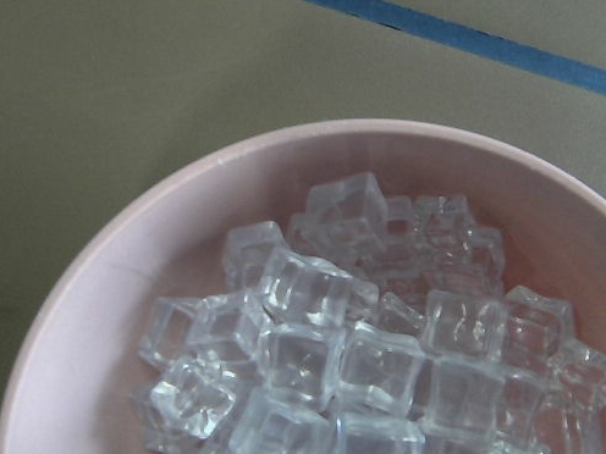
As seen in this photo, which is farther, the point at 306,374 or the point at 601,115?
the point at 601,115

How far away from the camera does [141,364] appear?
0.681 ft

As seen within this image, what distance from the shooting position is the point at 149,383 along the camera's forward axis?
20.8 centimetres

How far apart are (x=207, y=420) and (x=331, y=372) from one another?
0.046m

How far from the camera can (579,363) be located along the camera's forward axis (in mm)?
189

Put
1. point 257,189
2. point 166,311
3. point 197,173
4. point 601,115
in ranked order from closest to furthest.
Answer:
point 197,173, point 257,189, point 166,311, point 601,115

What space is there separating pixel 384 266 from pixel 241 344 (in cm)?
5.5

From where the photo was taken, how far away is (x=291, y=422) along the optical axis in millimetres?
186

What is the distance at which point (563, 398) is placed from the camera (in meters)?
0.190

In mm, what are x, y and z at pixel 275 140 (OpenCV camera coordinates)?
(-7, -22, 146)

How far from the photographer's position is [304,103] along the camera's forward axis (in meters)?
0.243

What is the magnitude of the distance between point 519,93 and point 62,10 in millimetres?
199

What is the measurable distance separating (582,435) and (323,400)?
91mm

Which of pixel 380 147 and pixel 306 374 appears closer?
pixel 380 147

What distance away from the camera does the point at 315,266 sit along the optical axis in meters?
0.190

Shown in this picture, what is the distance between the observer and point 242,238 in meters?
0.208

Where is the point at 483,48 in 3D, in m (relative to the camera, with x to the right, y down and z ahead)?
(0.077, -0.077, 0.238)

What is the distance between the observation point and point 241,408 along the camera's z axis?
0.628 ft

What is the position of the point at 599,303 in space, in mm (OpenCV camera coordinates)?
(97, 25, 180)

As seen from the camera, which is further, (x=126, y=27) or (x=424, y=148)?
(x=126, y=27)

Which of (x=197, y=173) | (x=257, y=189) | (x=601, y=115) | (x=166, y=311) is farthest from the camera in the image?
(x=601, y=115)

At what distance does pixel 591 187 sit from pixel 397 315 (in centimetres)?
11.3

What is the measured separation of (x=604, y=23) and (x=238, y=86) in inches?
6.27
